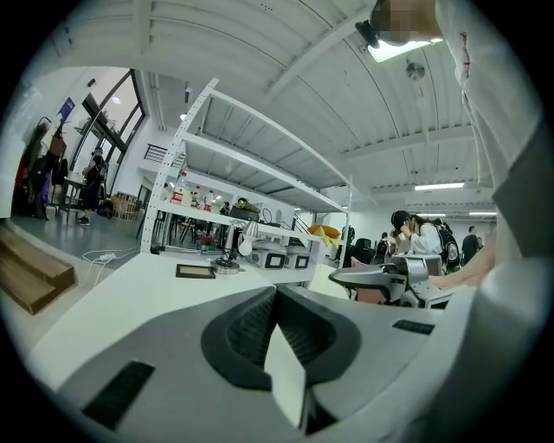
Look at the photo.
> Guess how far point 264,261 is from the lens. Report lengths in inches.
roughly 42.6 inches
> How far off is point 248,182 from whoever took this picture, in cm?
roughly 126.9 centimetres
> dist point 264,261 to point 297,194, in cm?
roughly 72.8 centimetres
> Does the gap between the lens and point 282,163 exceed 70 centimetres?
yep
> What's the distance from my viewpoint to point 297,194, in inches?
roughly 51.0 inches
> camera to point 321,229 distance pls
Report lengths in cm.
roughly 130.5 centimetres
